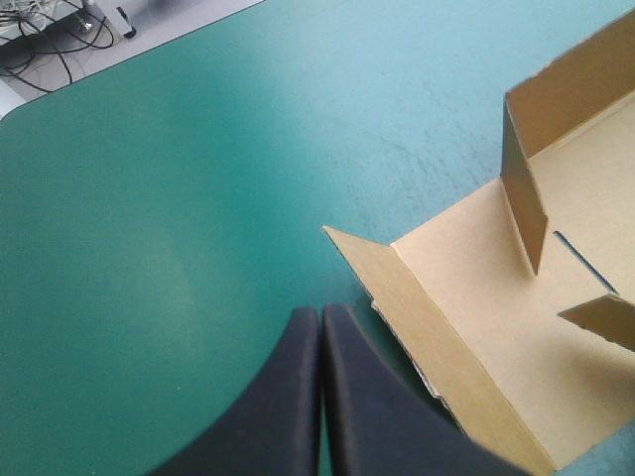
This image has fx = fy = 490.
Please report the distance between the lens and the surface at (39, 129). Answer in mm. Maybe 553 mm.
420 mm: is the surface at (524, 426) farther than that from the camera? No.
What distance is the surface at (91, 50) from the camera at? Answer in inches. 84.4 in or so.
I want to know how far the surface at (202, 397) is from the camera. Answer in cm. It's 37.0 cm away.
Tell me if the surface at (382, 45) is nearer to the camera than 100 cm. Yes.
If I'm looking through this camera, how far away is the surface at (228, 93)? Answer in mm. I'd say 513 mm.
